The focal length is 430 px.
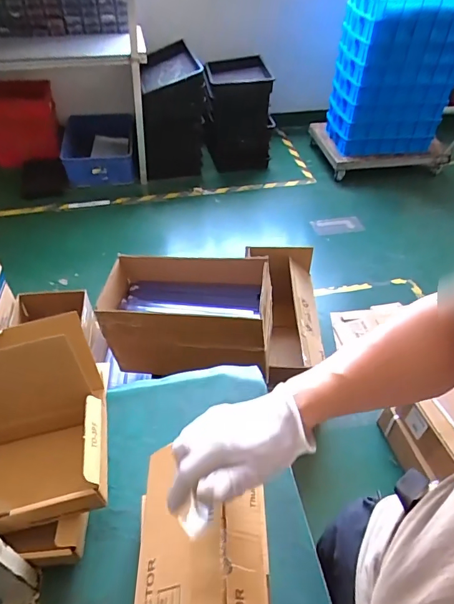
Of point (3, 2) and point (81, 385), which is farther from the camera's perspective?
point (3, 2)

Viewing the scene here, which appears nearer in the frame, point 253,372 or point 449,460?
point 253,372

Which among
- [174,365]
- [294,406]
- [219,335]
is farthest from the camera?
[174,365]

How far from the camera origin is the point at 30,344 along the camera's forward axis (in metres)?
0.634

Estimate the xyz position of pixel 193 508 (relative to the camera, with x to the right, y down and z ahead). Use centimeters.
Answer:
(-3.1, 18.7, 38.6)

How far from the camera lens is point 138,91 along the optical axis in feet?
7.732

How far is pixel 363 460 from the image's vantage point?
1.465 m

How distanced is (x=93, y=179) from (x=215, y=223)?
79.7 centimetres

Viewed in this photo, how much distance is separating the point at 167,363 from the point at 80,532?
72.6cm

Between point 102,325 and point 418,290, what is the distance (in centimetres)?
169.7

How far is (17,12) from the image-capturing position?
2.279 metres

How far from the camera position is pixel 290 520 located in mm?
666

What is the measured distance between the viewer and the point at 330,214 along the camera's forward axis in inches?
110.56

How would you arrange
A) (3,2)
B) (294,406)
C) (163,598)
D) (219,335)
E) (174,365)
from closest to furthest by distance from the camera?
(294,406) → (163,598) → (219,335) → (174,365) → (3,2)

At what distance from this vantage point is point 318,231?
2.588m

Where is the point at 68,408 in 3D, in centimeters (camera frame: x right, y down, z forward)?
(-26.9, 18.0, 72.5)

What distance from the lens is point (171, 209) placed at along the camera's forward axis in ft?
8.629

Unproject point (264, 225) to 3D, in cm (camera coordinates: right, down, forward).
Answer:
(24.7, -50.3, 279.9)

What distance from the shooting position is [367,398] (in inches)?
17.36

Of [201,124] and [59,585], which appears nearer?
[59,585]

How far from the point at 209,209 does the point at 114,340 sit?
1621 millimetres

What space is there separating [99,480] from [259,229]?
234.9 cm

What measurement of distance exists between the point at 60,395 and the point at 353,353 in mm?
488
